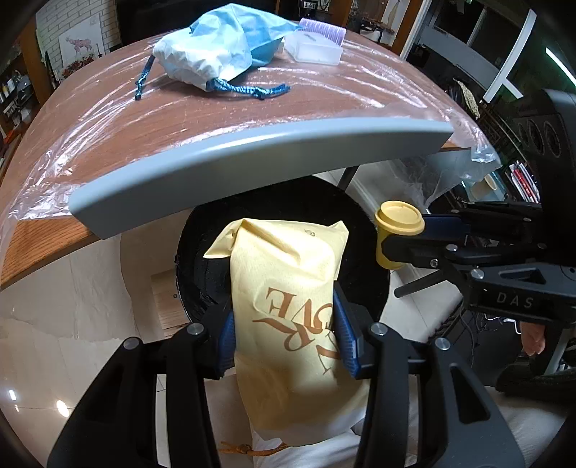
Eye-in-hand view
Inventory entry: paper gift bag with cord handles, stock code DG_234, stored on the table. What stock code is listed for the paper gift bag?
The stock code listed for the paper gift bag is DG_234.

So how far away from us is pixel (405,311) in this picture in cm?
Roughly 86.4 cm.

how far is it pixel (428,116) to the yellow paper bag at (288,324)
Use cm.
Roughly 24.4 cm.

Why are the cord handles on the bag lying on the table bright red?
The cord handles on that bag are actually blue, not red.

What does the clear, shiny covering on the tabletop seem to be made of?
Clear plastic film

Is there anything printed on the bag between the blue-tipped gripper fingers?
Yes, it has brown decorative lettering printed on it.

Need the farther of pixel (428,116) and the yellow paper bag at (288,324) from the camera.
Pixel (428,116).

